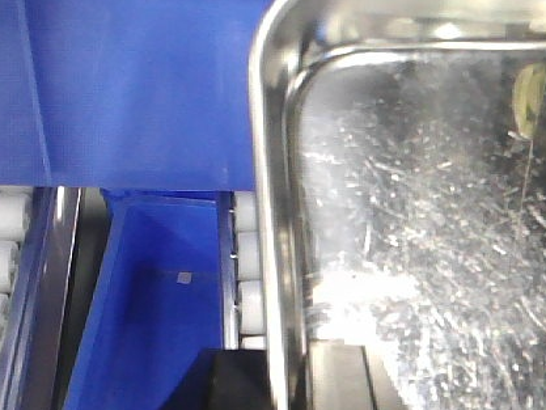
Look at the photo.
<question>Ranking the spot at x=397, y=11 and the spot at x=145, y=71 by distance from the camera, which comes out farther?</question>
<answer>the spot at x=145, y=71</answer>
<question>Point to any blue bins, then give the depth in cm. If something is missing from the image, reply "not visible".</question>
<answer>x=71, y=60, 30.5 cm</answer>
